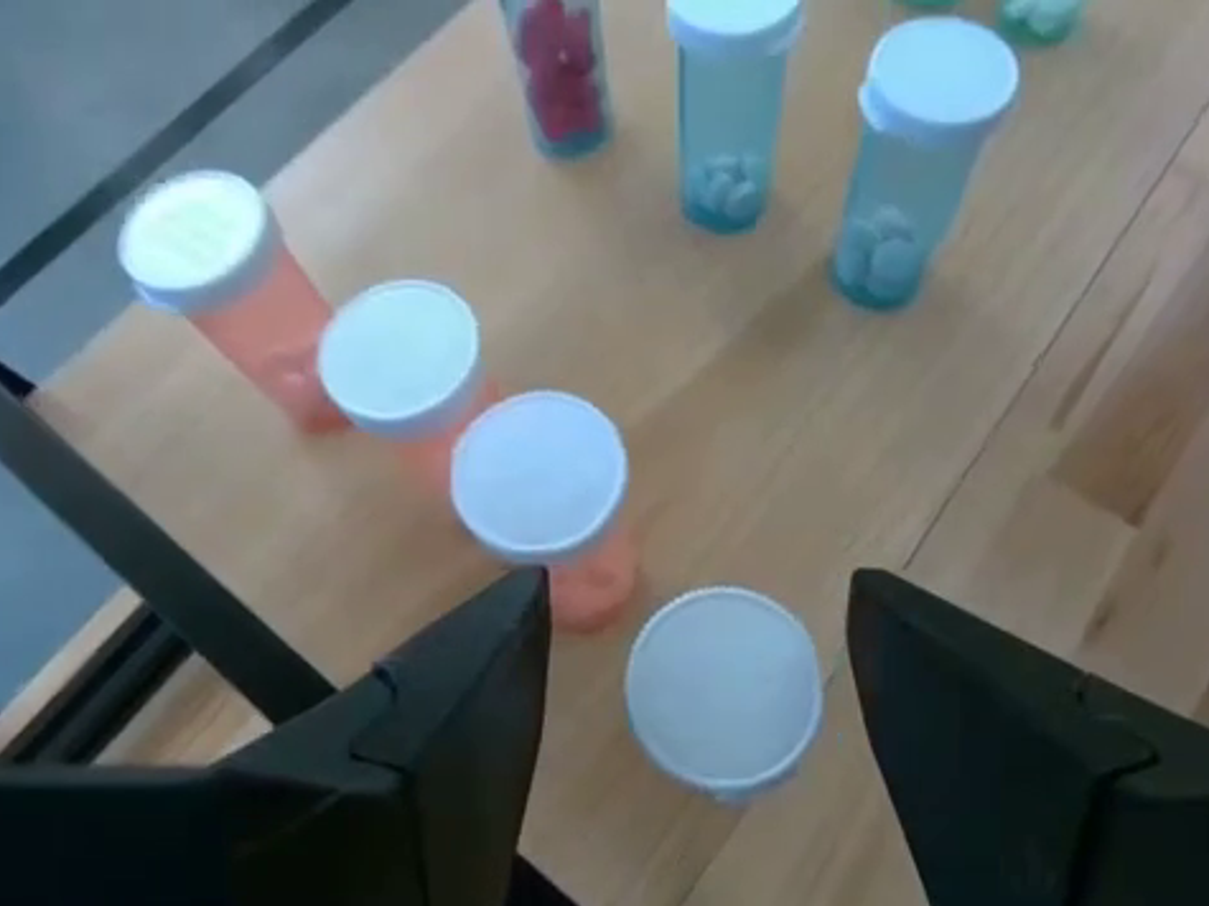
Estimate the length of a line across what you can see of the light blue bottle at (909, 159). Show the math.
Physical span ≈ 2.3 cm
Edge pixels: (860, 136), (966, 187)
Apparent span = √((966 - 860)² + (187 - 136)²) = 118 px
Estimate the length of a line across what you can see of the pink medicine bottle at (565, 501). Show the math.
Physical span ≈ 2.3 cm
Edge pixels: (503, 559), (622, 449)
Apparent span = √((622 - 503)² + (559 - 449)²) = 162 px
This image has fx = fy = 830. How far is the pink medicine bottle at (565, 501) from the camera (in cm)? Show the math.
Distance from the camera = focal length × physical span / apparent span = 830 × 2.3 / 162 = 11.8 cm
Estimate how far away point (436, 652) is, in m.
0.078
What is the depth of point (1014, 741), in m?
0.070
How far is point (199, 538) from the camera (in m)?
0.186
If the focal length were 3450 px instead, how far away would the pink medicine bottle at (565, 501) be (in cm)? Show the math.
Distance from the camera = focal length × physical span / apparent span = 3450 × 2.3 / 162 = 49.0 cm
